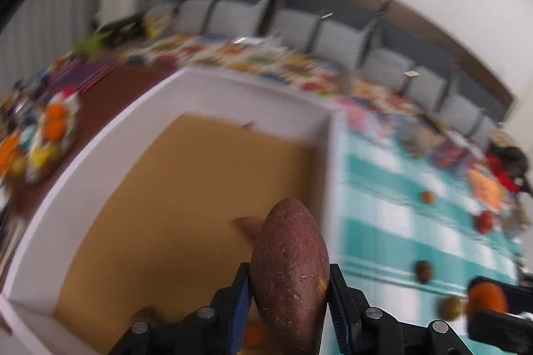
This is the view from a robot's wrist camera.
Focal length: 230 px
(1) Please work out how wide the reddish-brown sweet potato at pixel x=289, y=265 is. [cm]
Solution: 3.4 centimeters
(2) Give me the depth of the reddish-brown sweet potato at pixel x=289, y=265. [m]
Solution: 0.093 meters
